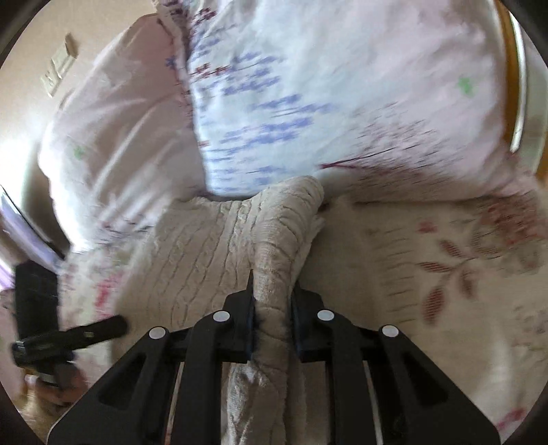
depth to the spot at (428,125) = 0.12 m
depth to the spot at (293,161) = 0.18 m
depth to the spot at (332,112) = 0.15 m
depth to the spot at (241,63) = 0.15 m
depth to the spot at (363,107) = 0.14 m
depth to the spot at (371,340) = 0.06 m
